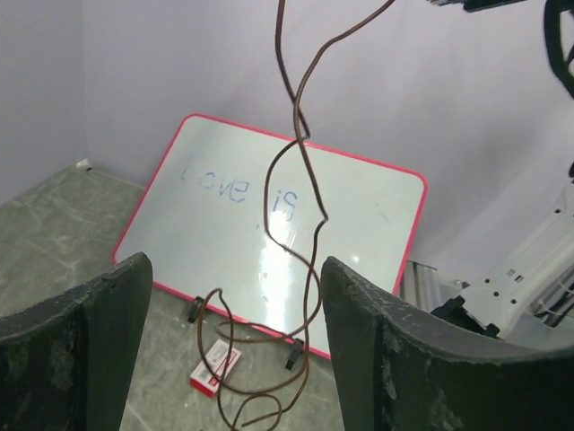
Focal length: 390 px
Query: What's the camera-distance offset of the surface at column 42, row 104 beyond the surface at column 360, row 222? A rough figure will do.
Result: Approx. 9 centimeters.
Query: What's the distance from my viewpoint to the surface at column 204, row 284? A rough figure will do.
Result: Approx. 56 centimeters.
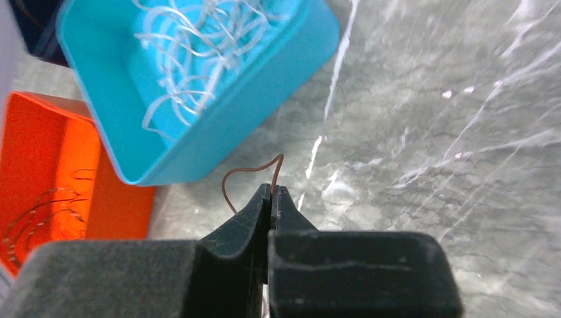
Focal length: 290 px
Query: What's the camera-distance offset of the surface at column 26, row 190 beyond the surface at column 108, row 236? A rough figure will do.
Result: Approx. 9 centimeters.
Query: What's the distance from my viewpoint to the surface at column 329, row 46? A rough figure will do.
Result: Approx. 19 centimeters.
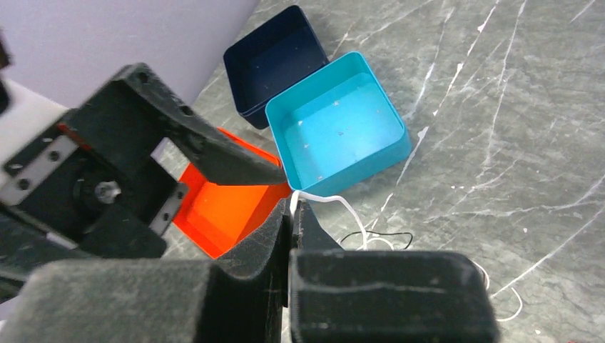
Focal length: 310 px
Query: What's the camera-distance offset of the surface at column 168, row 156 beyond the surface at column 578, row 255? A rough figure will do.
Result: Approx. 35 centimeters.
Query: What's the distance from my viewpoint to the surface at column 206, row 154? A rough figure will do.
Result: Approx. 22 centimeters.
